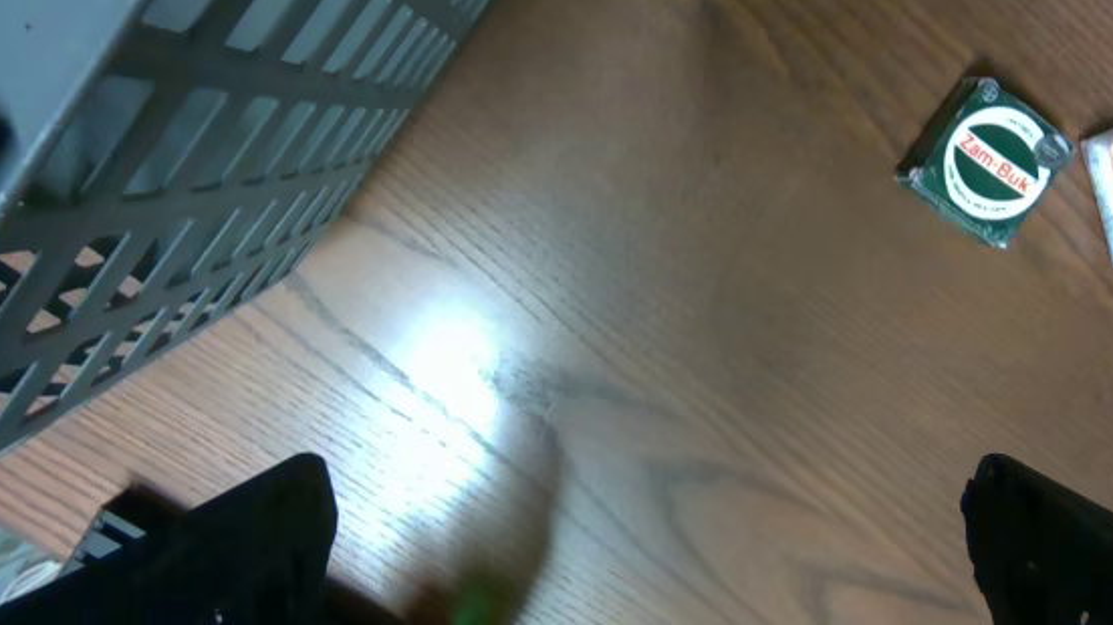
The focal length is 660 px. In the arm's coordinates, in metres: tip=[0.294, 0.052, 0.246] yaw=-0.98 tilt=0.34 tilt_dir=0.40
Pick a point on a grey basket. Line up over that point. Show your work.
Grey basket: pixel (184, 160)
Where the gripper would land: (609, 267)
Offset right in the picture ≈ -0.099 m
Offset up in the picture ≈ 0.050 m
Picture right, in the arm's axes = (cos(yaw), sin(yaw)) = (cos(-0.98), sin(-0.98)) = (0.557, -0.830)
Picture up, in the arm's axes = (-sin(yaw), cos(yaw)) = (0.830, 0.557)
Move = offset right × picture right + offset up × picture up = -0.099 × (0.557, -0.830) + 0.050 × (0.830, 0.557) = (-0.014, 0.110) m
Target = tip + move = (0.294, 0.052) + (-0.014, 0.110) = (0.280, 0.162) m
Length of the move = √((-0.014)² + 0.110²) = 0.111 m
Lined up before moving (within 0.02 m)? 0.111 ≥ 0.02, so no
